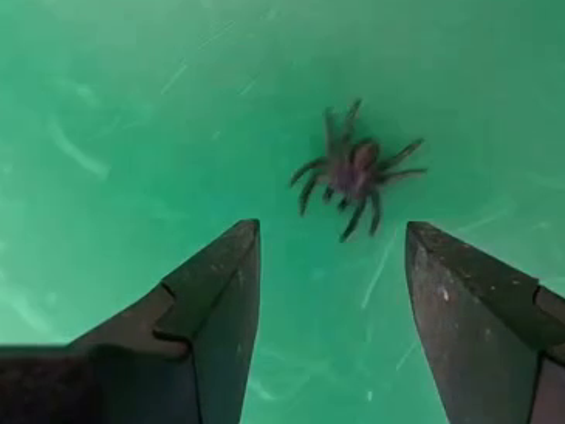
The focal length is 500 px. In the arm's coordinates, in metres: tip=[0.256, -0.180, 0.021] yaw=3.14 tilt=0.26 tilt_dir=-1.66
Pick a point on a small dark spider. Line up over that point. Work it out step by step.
Small dark spider: at (355, 170)
Going straight down, the gripper lands at: (325, 218)
Error right in the image ≈ 0.008 m
Error up in the image ≈ 0.013 m
Image right, in the arm's axes = (cos(yaw), sin(yaw)) = (cos(3.14), sin(3.14)) = (-1.000, 0.002)
Image up, in the arm's axes = (-sin(yaw), cos(yaw)) = (-0.002, -1.000)
Move = error right × image right + error up × image up = 0.008 × (-1.000, 0.002) + 0.013 × (-0.002, -1.000) = (-0.008, -0.013) m
New position = tip + move = (0.256, -0.180) + (-0.008, -0.013) = (0.248, -0.193) m
Length of the move = √((-0.008)² + (-0.013)²) = 0.015 m
Lined up before the move (within 0.02 m)? 0.015 < 0.02, so yes
